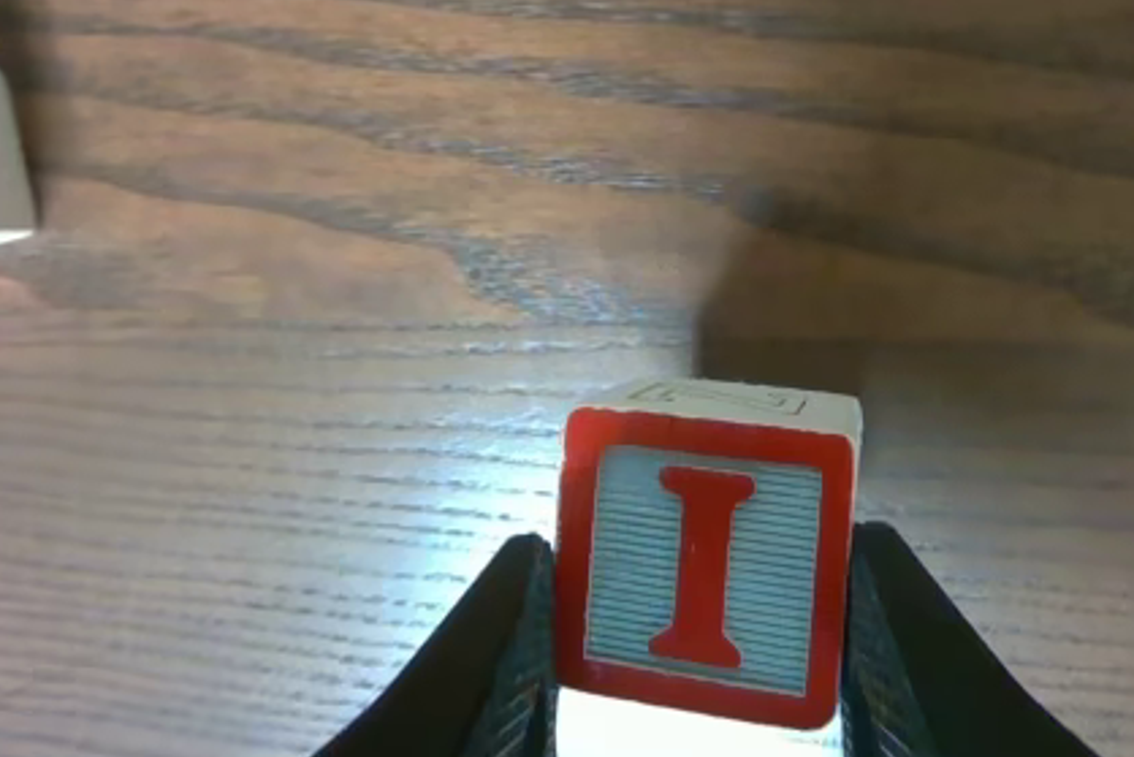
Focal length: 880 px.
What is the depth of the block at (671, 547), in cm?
8.5
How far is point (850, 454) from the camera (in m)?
0.081
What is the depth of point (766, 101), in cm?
12.9
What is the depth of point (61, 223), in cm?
15.1
